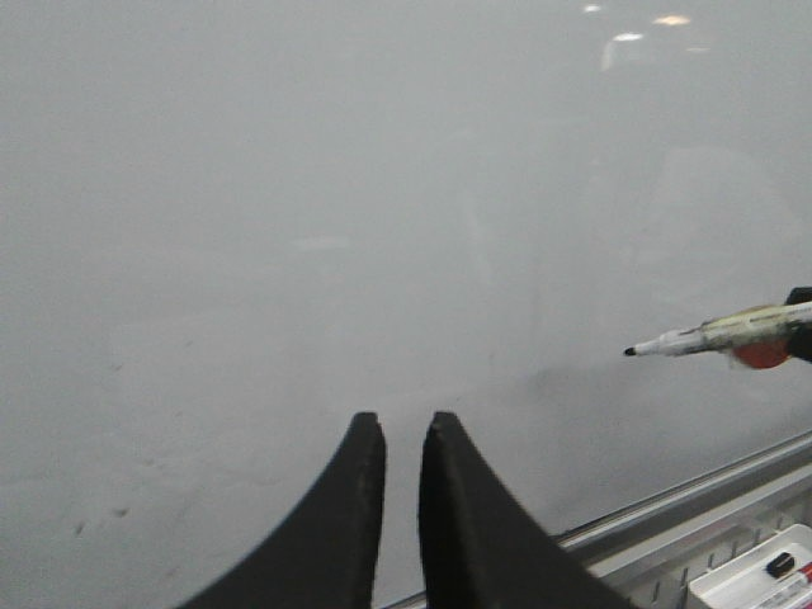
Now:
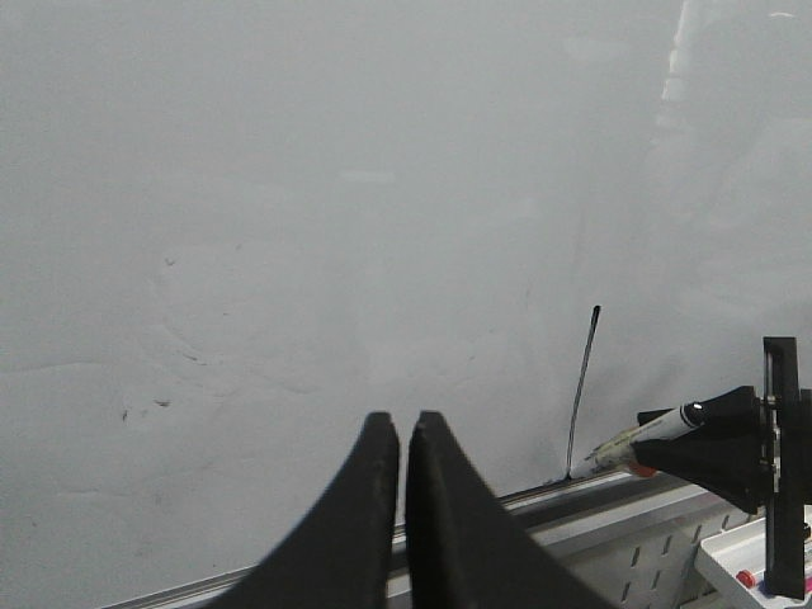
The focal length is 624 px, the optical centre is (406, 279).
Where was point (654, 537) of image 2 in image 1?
[643, 585]
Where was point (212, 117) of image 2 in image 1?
[155, 213]
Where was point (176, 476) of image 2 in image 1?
[140, 588]
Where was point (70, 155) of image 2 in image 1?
[7, 266]
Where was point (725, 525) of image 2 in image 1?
[711, 564]
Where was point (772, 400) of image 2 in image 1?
moved
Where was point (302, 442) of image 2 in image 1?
hidden
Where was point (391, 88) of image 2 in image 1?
[335, 168]
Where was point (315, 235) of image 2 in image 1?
[270, 319]
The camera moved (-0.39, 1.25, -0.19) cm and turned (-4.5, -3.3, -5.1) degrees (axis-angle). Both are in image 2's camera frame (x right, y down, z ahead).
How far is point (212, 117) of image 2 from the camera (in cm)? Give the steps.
Same point in image 1: (155, 213)
Lens distortion: small
Without the rotation = (155, 213) rotated by (4.5, 3.3, 5.1) degrees = (202, 144)
Shift in y = 144 - 117 = 27 px
Pixels from centre = 144 - 279 = -135 px
Depth = (focal length × move down - pixels from centre × move ahead) / shift = (624 × 1.25 - (-135) × (-0.19)) / 27 = (780 - 25.65) / 27 = 754.35 / 27 = 27.9 cm
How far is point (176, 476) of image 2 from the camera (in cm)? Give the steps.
Same point in image 1: (140, 588)
Lens distortion: small
Without the rotation = (140, 588) rotated by (4.5, 3.3, 5.1) degrees = (167, 501)
Shift in y = 501 - 476 = 25 px
Pixels from centre = 501 - 279 = 222 px
Depth = (focal length × move down - pixels from centre × move ahead) / shift = (624 × 1.25 - 222 × (-0.19)) / 25 = (780 - (-42.18)) / 25 = 822.18 / 25 = 32.9 cm
